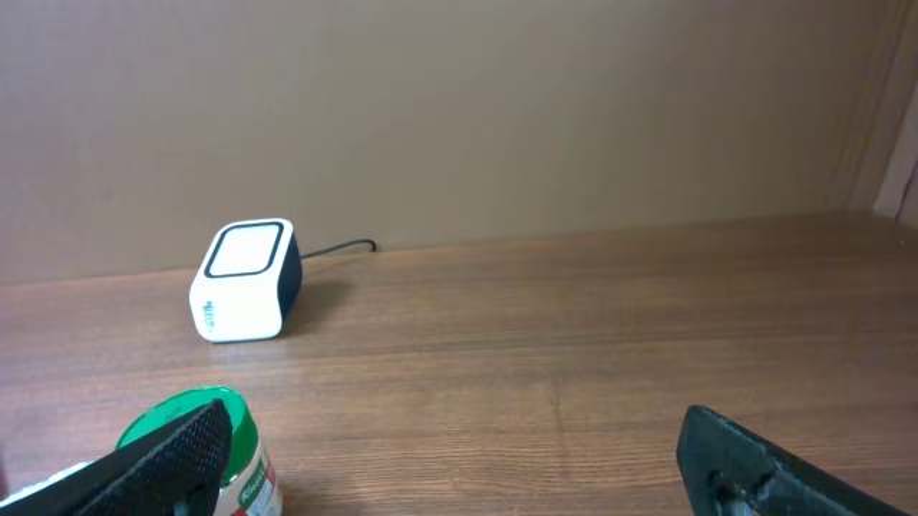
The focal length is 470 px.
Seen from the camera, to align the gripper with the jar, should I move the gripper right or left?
Left.
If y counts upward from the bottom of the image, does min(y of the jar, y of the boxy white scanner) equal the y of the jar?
Yes.
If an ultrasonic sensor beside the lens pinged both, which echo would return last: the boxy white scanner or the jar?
The boxy white scanner.
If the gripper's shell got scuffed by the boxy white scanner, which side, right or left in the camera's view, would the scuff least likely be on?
Right.
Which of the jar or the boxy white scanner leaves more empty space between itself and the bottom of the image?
The boxy white scanner.
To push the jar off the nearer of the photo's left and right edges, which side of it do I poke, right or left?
Right.
